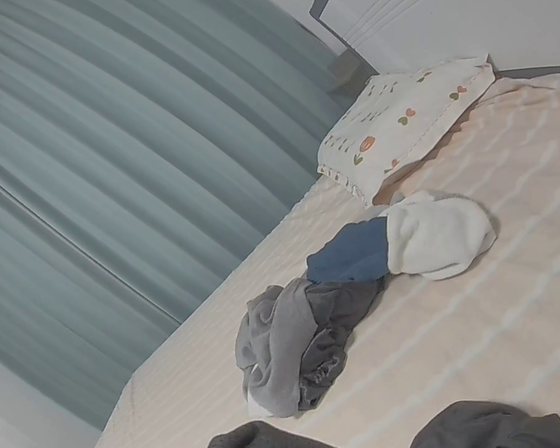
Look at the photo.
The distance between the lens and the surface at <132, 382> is 58 inches.
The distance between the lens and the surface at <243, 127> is 63 inches.
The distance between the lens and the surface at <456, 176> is 23 inches.
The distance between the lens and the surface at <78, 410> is 84 inches.
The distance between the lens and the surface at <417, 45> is 33 inches.
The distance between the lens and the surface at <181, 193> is 66 inches.
